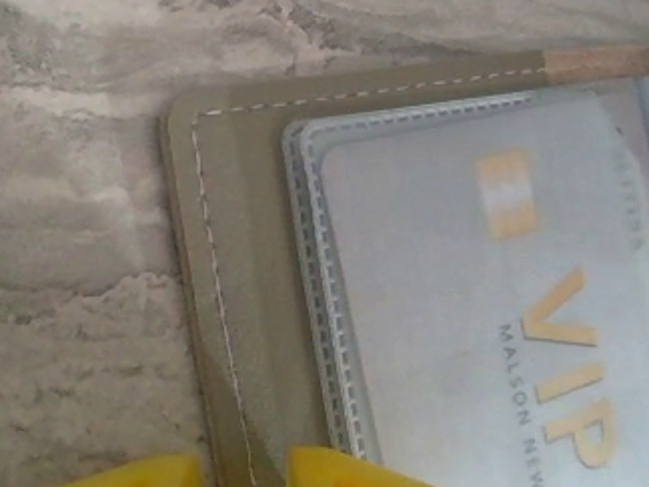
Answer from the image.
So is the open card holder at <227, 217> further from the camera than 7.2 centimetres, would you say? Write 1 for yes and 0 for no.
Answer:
1
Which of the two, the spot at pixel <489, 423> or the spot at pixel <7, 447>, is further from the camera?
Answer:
the spot at pixel <489, 423>
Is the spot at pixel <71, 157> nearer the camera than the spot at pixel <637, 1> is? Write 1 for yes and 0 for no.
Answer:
1
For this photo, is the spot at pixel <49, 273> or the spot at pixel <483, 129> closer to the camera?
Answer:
the spot at pixel <49, 273>
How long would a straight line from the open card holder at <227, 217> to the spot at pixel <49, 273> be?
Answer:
approximately 2.3 centimetres
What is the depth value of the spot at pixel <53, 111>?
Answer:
approximately 8.7 centimetres
